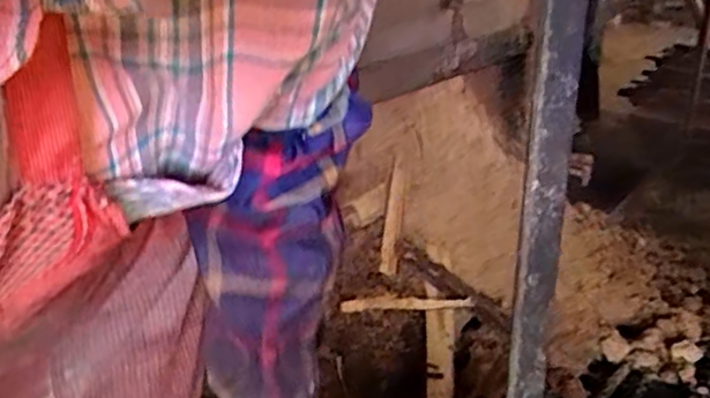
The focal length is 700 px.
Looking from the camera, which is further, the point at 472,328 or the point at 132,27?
the point at 472,328

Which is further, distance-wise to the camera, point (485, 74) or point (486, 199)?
point (485, 74)

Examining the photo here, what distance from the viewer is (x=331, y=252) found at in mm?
488

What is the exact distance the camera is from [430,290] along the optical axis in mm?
1694

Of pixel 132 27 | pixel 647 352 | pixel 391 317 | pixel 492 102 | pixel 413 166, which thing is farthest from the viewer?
pixel 492 102

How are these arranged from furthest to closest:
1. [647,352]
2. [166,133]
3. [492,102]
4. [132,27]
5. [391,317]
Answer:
[492,102]
[647,352]
[391,317]
[166,133]
[132,27]

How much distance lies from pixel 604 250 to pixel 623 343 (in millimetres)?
341

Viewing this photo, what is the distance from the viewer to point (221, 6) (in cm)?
24.6

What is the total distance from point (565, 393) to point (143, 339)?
1.314 meters

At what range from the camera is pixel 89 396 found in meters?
0.545

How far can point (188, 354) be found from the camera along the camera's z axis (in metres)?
0.595

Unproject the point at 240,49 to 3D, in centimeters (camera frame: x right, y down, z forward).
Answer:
(-4.3, -5.6, 26.0)

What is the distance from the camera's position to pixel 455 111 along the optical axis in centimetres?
227.9

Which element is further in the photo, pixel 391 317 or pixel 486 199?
pixel 486 199

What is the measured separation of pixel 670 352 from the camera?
1.792 meters

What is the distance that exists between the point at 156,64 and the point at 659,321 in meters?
1.869

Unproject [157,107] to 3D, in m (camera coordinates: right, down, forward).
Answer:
(-0.080, -0.037, 0.283)

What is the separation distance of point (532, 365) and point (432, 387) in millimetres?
481

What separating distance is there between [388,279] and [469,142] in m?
0.669

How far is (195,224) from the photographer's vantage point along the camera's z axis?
488mm

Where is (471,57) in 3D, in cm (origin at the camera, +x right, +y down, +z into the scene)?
(33.3, -40.6, 200.0)

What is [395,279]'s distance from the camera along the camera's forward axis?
169.0cm

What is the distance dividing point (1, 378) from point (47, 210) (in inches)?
12.00
